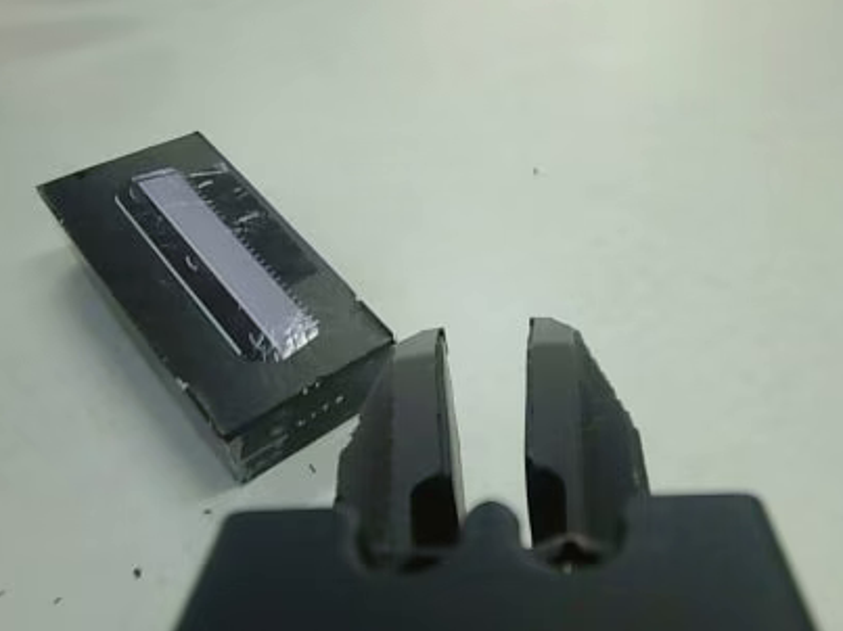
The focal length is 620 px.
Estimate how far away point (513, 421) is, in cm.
20.1
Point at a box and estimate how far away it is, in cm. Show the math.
Pixel: (270, 352)
Edges: (141, 341), (293, 230)
Size in pixels = sqrt((293 - 141)^2 + (341 - 230)^2) = 188 px
Actual size ≈ 5.9 cm
Distance from the camera = focal length * actual size / size in pixels = 620 * 5.9 / 188 = 19.5 cm
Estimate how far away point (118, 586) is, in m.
0.156
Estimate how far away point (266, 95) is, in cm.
30.1
